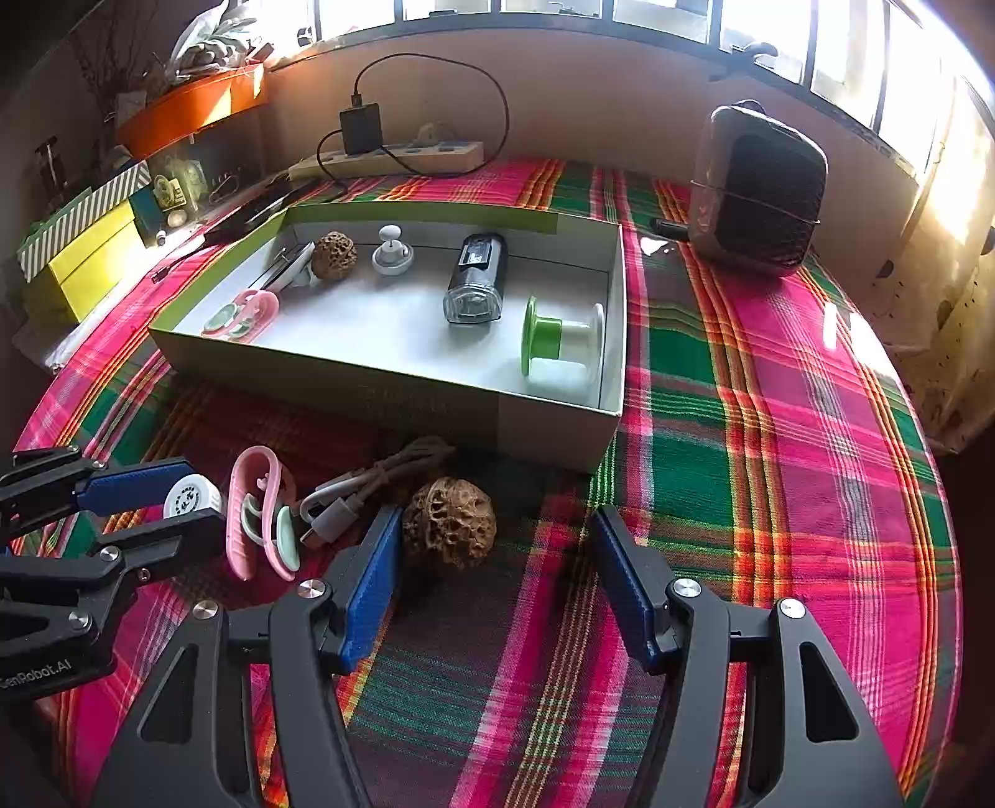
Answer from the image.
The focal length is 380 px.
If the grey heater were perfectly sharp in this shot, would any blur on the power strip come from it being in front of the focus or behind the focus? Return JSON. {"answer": "behind the focus"}
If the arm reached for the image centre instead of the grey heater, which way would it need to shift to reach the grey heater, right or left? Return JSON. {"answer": "right"}
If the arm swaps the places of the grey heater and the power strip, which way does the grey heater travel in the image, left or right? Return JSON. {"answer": "left"}
